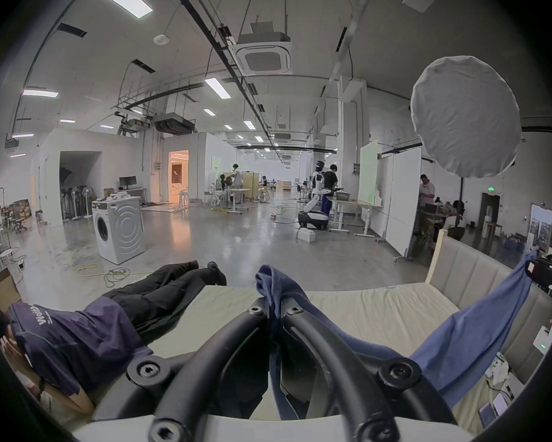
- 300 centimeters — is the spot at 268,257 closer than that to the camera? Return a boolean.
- True
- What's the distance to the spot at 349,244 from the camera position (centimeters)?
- Around 313.7 centimeters.
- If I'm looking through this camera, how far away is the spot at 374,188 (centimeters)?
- Around 338.8 centimeters.
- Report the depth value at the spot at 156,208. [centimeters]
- Around 558.2 centimeters.
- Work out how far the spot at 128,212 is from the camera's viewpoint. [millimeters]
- Around 1804 millimeters.
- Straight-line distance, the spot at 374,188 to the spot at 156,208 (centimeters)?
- Around 695.0 centimeters.
